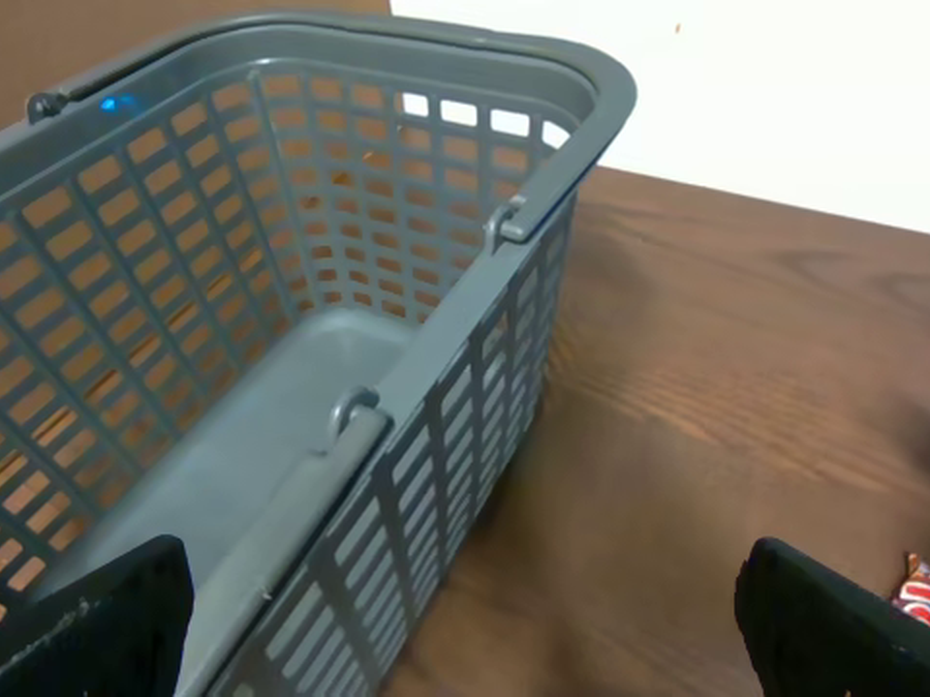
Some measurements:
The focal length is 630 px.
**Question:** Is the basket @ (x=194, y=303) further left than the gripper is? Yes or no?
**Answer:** Yes.

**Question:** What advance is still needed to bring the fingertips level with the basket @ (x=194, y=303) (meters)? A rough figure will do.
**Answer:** About 0.35 meters.

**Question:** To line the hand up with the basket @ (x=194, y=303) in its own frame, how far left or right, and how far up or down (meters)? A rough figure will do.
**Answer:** Left by 0.19 meters, down by 0.10 meters.

